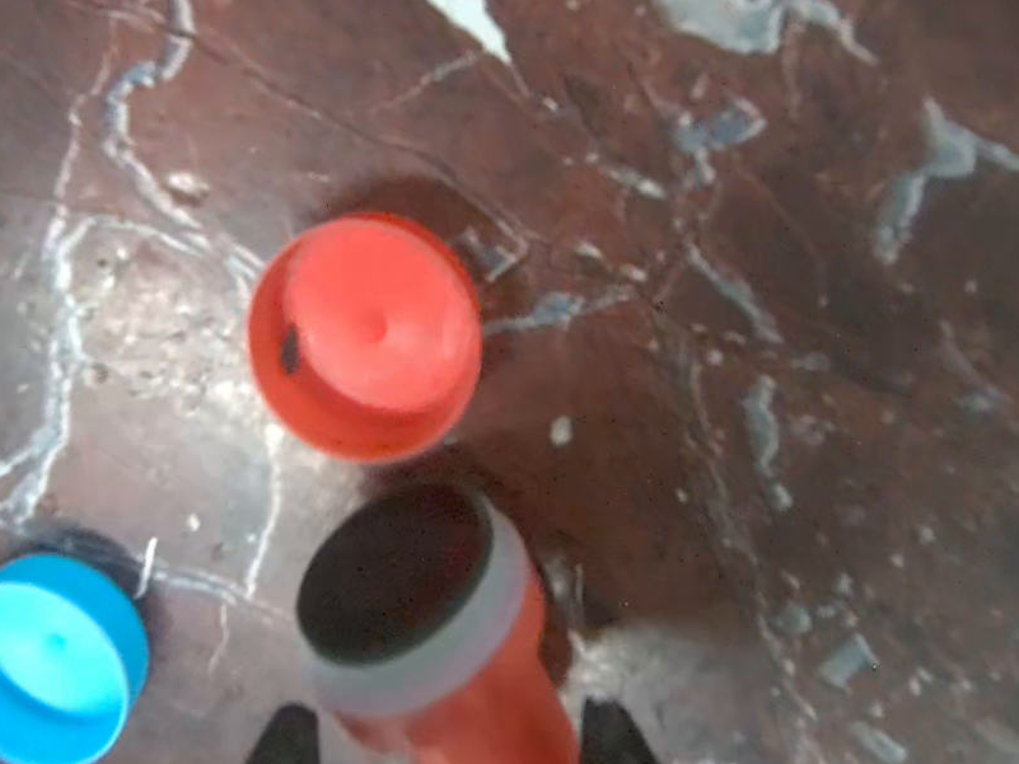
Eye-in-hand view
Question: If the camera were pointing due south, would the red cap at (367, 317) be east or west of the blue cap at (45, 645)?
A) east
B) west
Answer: B

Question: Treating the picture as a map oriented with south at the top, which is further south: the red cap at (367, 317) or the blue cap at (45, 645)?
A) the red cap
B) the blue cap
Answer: A

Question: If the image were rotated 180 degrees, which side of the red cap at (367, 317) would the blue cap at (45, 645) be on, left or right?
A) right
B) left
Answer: A

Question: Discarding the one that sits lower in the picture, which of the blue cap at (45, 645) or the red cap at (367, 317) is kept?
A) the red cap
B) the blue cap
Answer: A

